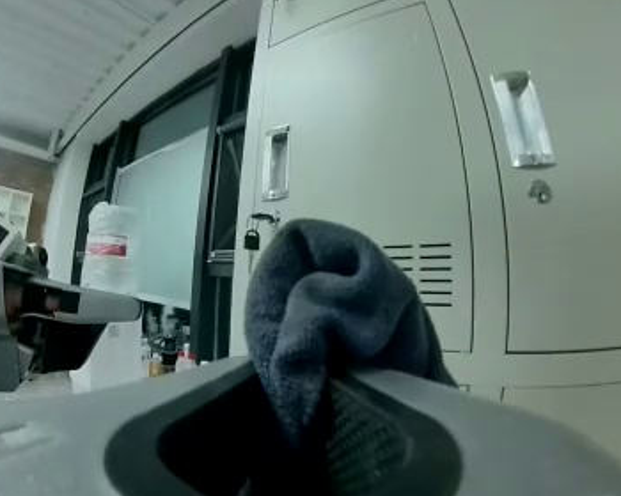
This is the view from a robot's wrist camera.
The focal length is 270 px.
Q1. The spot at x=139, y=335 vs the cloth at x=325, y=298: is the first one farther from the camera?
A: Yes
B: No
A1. A

